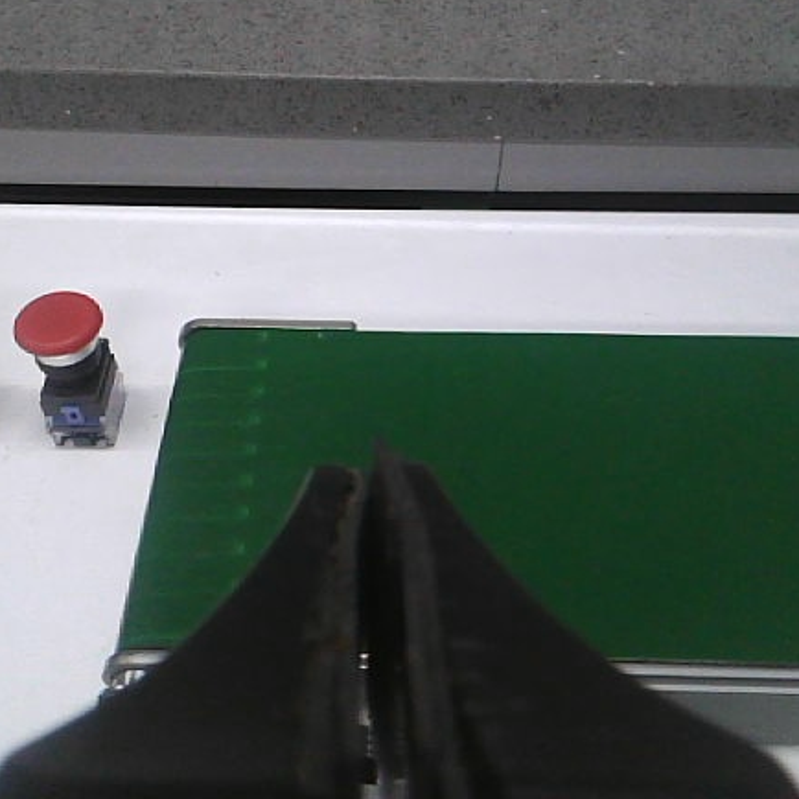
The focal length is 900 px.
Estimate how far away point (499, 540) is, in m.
0.335
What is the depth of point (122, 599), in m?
0.391
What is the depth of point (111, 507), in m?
0.422
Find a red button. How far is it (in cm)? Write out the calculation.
Location: (56, 324)
Opposite edges: (15, 324), (100, 324)
Size in pixels = 100 - 15 = 85 px
Physical size: about 3.7 cm
Distance = focal length * physical size / size in pixels = 900 * 3.7 / 85 = 39.2 cm
